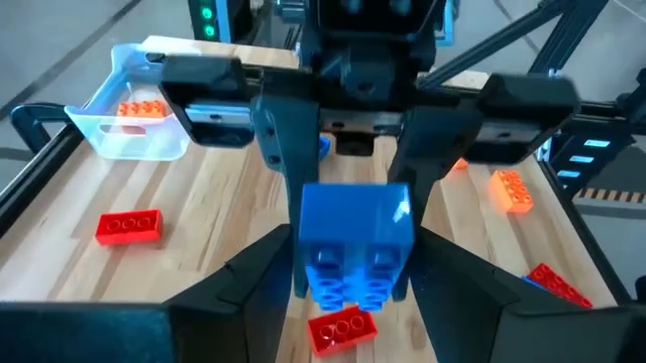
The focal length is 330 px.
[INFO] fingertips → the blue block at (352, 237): 2.4 centimeters.
